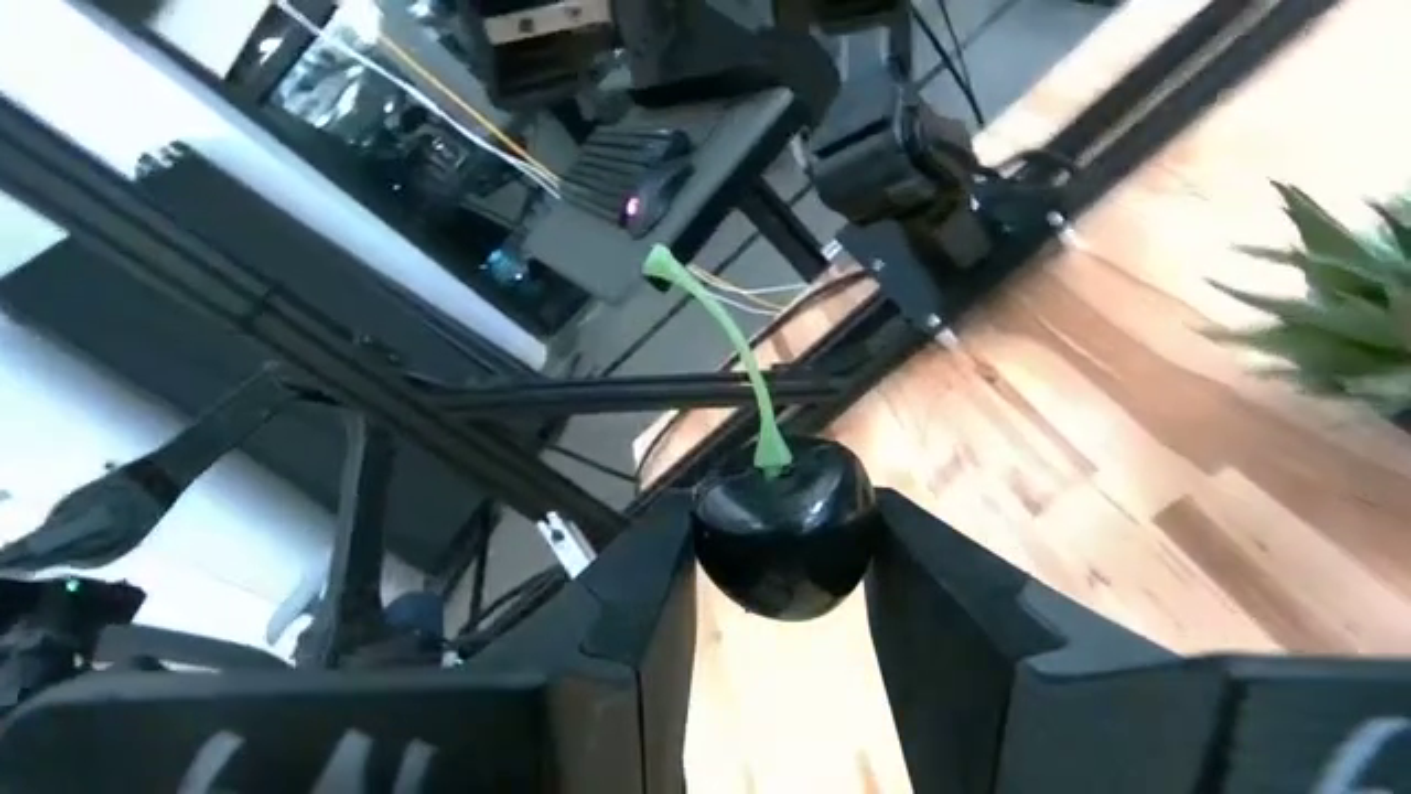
**Tell me which of the dark cherry and the succulent is more distant from the lens.**
succulent

**To grasp the dark cherry, what opening width is needed (mm)? Just the number.**
26

